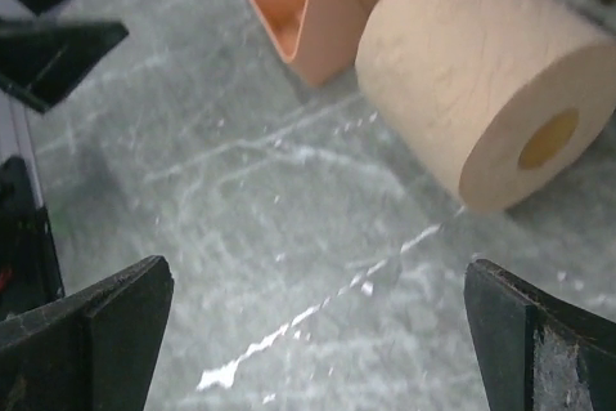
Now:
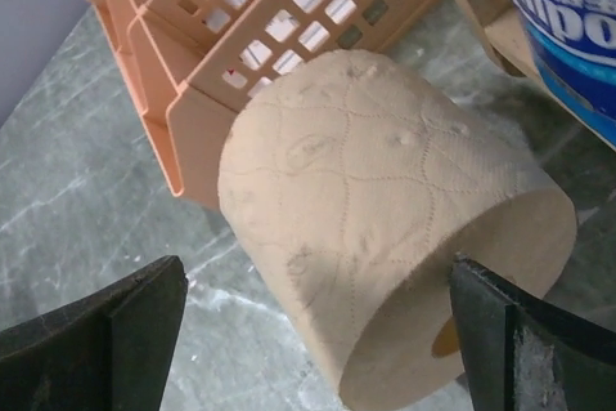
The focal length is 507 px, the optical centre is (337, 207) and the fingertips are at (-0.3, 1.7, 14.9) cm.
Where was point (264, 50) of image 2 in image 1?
out of view
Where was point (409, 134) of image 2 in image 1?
[527, 0]
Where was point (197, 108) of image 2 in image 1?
out of view
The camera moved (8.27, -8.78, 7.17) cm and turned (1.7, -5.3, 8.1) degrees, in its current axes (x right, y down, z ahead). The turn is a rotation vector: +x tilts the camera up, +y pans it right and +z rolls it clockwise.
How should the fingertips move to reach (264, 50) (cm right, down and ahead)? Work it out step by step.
In image 1: out of view, so can't triangulate
Depth by eye ≈ 26.7 cm
Right of the camera = (x − centre x) × depth ÷ focal length = (264 − 337) × 26.7 ÷ 507 = -3.8 cm
Down from the camera = (y − centre y) × depth ÷ focal length = (50 − 207) × 26.7 ÷ 507 = -8.3 cm
Offset = (right, down, depth) − fingertips = (-3.8, -8.3, 26.7) − (-0.3, 1.7, 14.9) = (-3.5, -10.0, 11.8) cm
If I closed now, would that point be between the fingertips? no
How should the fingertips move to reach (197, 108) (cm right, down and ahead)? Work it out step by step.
In image 1: out of view, so can't triangulate
Depth by eye ≈ 27.0 cm
Right of the camera = (x − centre x) × depth ÷ focal length = (197 − 337) × 27.0 ÷ 507 = -7.5 cm
Down from the camera = (y − centre y) × depth ÷ focal length = (108 − 207) × 27.0 ÷ 507 = -5.3 cm
Offset = (right, down, depth) − fingertips = (-7.5, -5.3, 27.0) − (-0.3, 1.7, 14.9) = (-7.2, -7.0, 12.1) cm
If I closed now, would that point be between the fingertips? no
